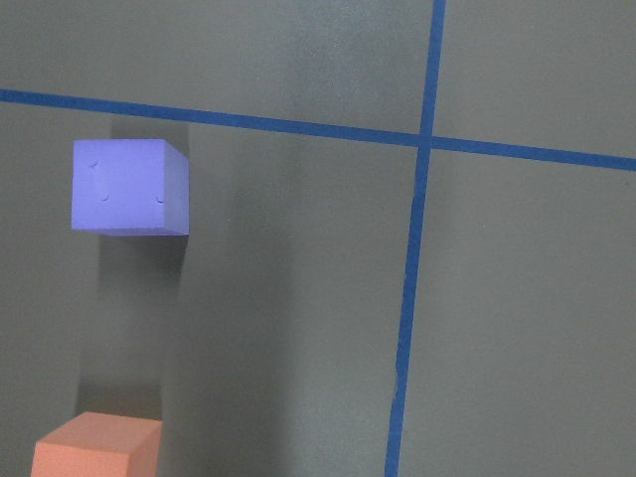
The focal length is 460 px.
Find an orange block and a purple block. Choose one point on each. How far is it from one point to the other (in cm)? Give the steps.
Orange block: pixel (95, 444), depth ≈ 29.9 cm
Purple block: pixel (131, 183), depth ≈ 30.5 cm
Difference across the image ≈ 17.3 cm
Depth difference = 30.5 - 29.9 = 0.6 cm
Straight-line distance = √(difference across the image² + depth difference²) = √(17.3² + 0.6²) = 17.3 cm
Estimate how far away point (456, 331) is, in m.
0.36
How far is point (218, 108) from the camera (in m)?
0.37
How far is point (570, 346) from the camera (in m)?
0.36
